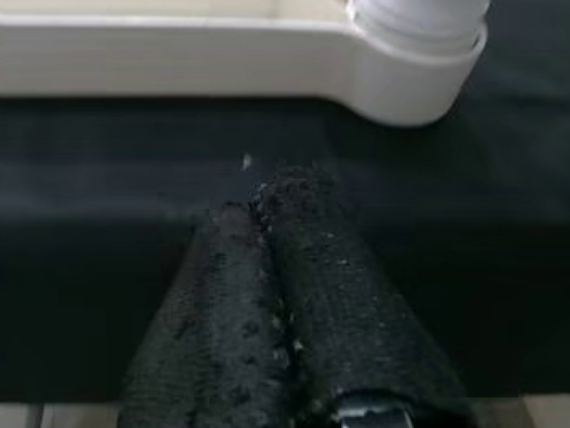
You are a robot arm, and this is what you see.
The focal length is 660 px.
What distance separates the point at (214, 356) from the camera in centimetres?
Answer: Approximately 6.2 cm.
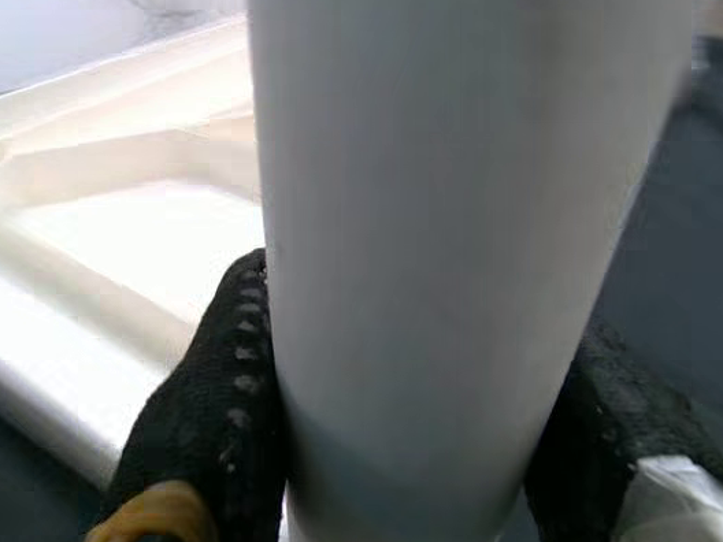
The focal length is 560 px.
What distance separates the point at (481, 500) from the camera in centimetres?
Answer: Approximately 6.5 cm.
